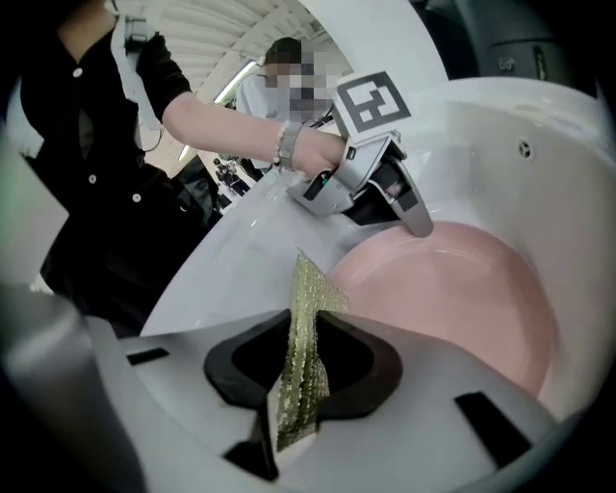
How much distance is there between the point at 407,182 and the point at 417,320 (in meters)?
0.145

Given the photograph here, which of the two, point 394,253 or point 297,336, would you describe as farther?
point 394,253

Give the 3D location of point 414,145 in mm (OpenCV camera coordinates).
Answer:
(168, -148, 171)

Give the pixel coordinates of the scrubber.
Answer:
[303,357]

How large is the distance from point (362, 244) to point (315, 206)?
3.02 inches

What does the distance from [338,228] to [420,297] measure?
153 millimetres

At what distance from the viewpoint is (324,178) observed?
154 millimetres

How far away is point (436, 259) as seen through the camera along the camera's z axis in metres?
0.143

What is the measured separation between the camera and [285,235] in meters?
0.168

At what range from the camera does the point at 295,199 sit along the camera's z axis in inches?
7.23

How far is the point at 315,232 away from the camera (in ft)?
0.664

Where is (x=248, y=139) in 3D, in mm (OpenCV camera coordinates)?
(-76, -134, 161)

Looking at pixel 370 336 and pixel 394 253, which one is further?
pixel 394 253

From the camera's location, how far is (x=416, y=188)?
0.393ft

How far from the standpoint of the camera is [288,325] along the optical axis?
3.60 inches

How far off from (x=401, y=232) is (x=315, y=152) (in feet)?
0.478

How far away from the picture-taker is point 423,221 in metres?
0.139

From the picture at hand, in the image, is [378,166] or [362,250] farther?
[362,250]

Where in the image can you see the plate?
[452, 299]
